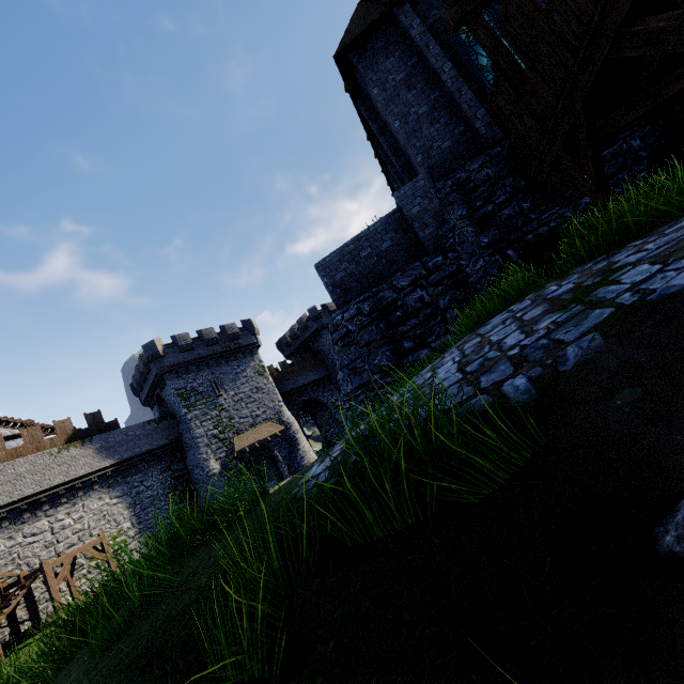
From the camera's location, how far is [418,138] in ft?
37.1

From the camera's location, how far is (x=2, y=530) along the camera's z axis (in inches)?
836

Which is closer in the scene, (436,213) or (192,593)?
(192,593)

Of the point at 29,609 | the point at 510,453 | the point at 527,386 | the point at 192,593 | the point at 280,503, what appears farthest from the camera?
the point at 29,609

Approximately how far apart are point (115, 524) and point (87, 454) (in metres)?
5.61

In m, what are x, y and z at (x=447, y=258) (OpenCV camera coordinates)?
(2.97, -2.37, 9.65)

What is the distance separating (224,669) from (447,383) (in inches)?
92.3

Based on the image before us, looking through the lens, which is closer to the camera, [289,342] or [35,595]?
[35,595]

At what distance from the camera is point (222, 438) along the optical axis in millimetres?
31938

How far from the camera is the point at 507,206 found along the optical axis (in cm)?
959

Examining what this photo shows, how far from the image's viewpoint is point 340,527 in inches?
77.0

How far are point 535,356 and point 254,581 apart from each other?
2.16 m

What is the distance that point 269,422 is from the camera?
35062 millimetres

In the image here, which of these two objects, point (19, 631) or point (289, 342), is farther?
point (289, 342)

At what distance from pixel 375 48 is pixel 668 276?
13908 mm

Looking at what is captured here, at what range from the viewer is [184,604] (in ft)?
7.19

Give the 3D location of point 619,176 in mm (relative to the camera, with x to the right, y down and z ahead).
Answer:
(7051, -4198, 8695)

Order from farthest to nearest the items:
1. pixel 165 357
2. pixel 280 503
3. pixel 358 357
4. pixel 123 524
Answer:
1. pixel 165 357
2. pixel 123 524
3. pixel 358 357
4. pixel 280 503

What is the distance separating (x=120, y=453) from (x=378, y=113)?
29.8 meters

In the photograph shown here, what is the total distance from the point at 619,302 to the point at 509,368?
753mm

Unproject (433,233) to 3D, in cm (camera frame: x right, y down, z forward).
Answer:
(268, -318, 1002)

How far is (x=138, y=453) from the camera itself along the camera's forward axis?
2834cm

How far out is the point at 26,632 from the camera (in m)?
17.3
